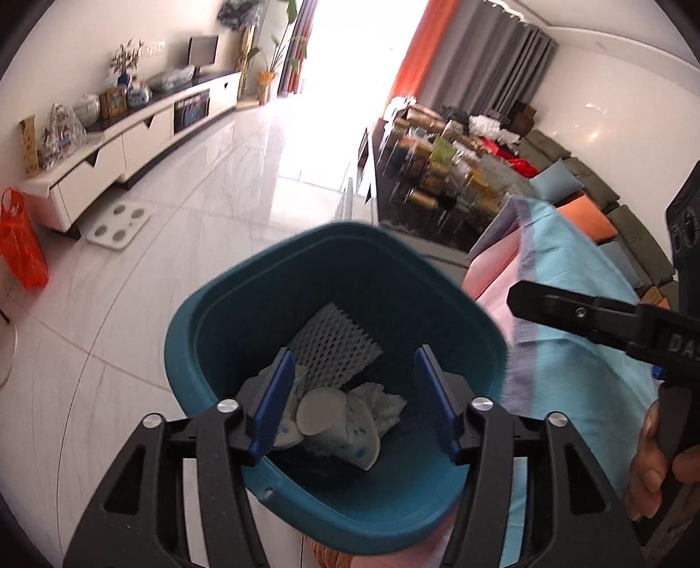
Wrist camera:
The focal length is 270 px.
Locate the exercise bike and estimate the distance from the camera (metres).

I can't see the exercise bike here.

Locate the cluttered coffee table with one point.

column 439, row 184

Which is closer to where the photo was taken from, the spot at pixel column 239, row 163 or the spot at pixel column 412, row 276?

Closer: the spot at pixel column 412, row 276

